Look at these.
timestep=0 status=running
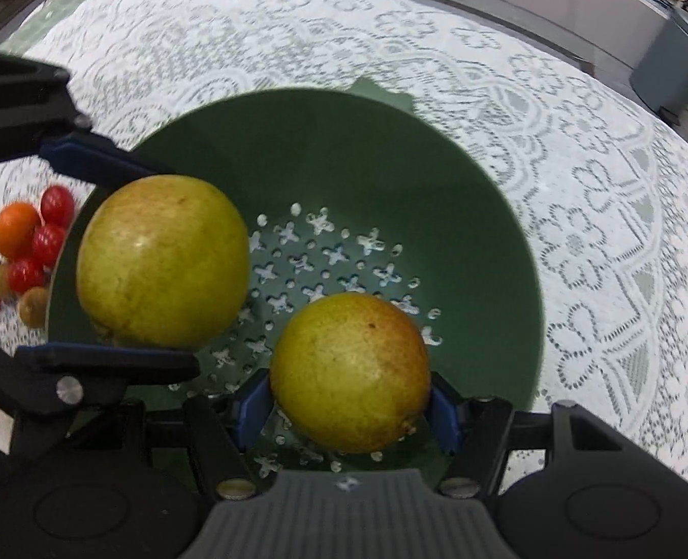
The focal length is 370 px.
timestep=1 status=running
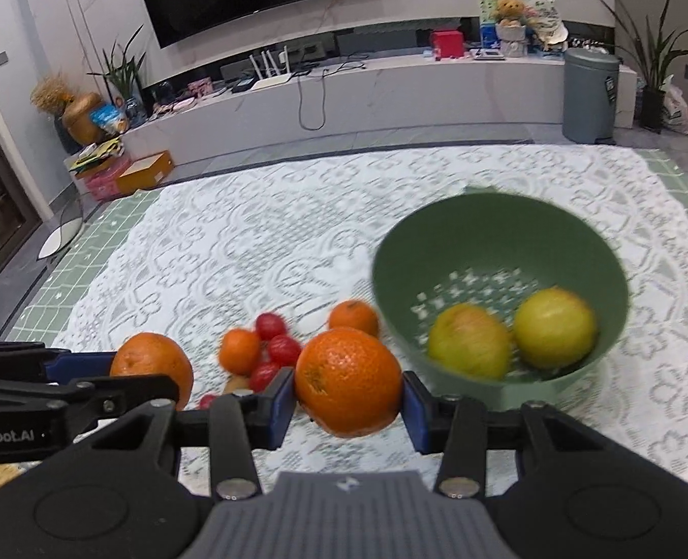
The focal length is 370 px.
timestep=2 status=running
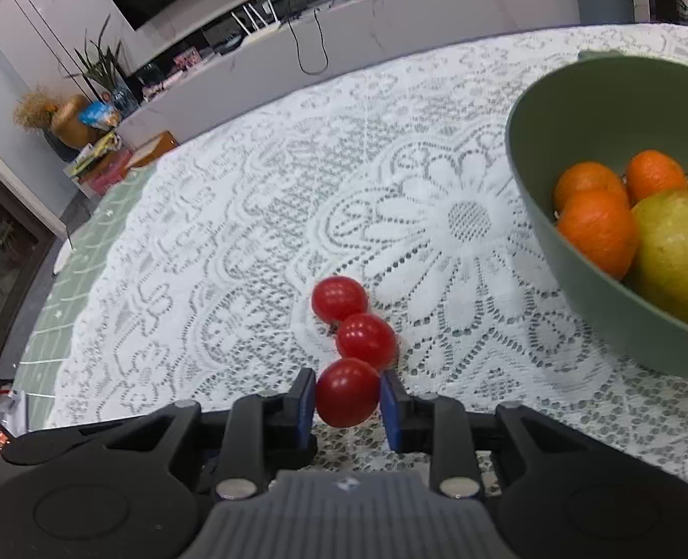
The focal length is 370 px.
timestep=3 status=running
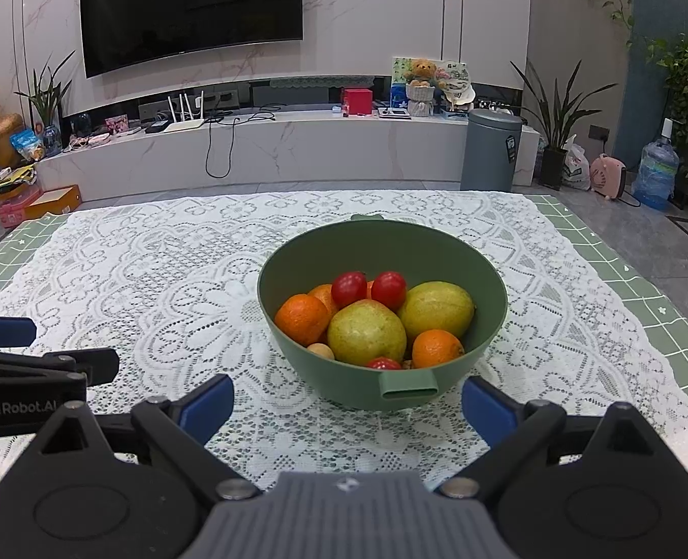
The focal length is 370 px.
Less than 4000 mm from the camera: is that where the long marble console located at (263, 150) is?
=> Yes.
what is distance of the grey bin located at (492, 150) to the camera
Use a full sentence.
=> The grey bin located at (492, 150) sits 1514 mm from the camera.
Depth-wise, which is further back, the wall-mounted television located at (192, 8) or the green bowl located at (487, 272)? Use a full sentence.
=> When the wall-mounted television located at (192, 8) and the green bowl located at (487, 272) are compared by camera distance, the farther is the wall-mounted television.
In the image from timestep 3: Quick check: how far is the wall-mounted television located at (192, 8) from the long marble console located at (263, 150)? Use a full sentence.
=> The distance separating the wall-mounted television located at (192, 8) and the long marble console located at (263, 150) is roughly 871 mm.
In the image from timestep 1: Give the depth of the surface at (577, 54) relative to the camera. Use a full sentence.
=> In camera coordinates, the surface at (577, 54) has a depth of 1130 mm.
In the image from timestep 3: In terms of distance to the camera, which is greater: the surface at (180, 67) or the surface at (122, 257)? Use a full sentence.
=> Between the surface at (180, 67) and the surface at (122, 257), the one lying at greater depth is the surface at (180, 67).
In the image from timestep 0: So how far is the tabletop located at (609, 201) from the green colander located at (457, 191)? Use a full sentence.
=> The distance of the tabletop located at (609, 201) from the green colander located at (457, 191) is about 188 mm.
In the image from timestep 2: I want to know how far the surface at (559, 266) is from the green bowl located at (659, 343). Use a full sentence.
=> The estimated distance from the green bowl located at (659, 343) to the surface at (559, 266) is 51 mm.
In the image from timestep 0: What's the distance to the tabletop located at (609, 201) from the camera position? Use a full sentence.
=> By my estimate, the tabletop located at (609, 201) is 250 mm from the camera.
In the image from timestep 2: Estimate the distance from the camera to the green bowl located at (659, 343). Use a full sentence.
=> The range from the camera to the green bowl located at (659, 343) is 94 mm.
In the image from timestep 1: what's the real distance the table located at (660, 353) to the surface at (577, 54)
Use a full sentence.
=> The distance from the table located at (660, 353) to the surface at (577, 54) is 1481 mm.
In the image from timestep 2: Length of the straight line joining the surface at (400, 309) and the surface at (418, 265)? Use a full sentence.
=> The surface at (400, 309) and the surface at (418, 265) sit about 32 mm from each other.
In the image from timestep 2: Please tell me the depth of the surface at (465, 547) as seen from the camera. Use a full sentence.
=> The z-distance from the camera to the surface at (465, 547) is 41 mm.
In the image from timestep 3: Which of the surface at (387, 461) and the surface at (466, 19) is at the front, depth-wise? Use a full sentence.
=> Out of the surface at (387, 461) and the surface at (466, 19), closest to the camera is the surface at (387, 461).
